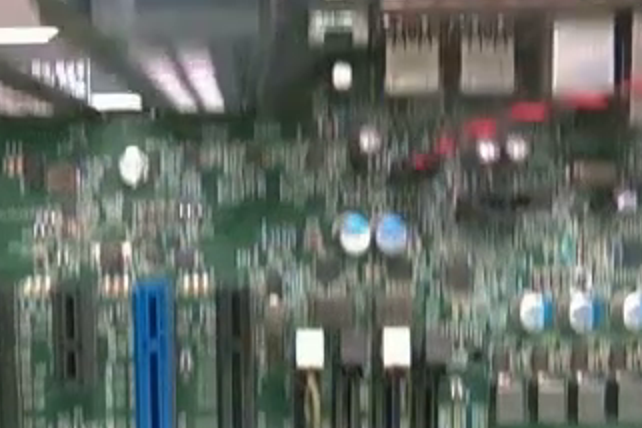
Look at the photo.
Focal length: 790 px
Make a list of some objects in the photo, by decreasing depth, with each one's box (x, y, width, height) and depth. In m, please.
- cylindrical capacitor: [516, 290, 38, 44]; 0.201 m
- cylindrical capacitor: [564, 290, 38, 44]; 0.199 m
- cylindrical capacitor: [374, 212, 36, 46]; 0.197 m
- cylindrical capacitor: [338, 212, 34, 44]; 0.197 m

